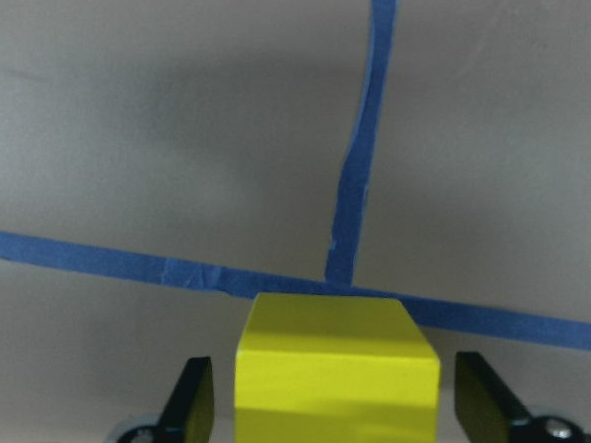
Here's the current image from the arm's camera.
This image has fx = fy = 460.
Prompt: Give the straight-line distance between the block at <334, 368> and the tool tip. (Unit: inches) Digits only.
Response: 2

